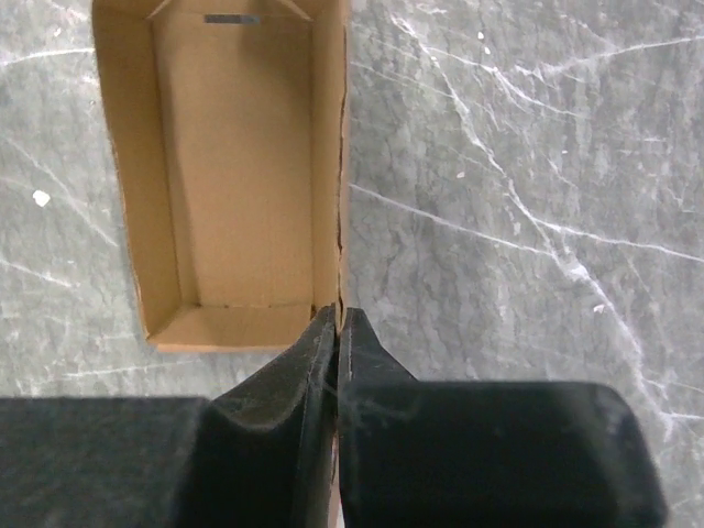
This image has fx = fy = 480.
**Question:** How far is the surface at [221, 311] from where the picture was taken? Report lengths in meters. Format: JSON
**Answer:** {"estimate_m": 0.313}

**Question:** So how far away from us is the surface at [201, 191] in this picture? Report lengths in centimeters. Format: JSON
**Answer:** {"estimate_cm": 30.5}

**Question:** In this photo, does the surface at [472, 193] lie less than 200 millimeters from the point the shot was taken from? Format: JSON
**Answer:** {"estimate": false}

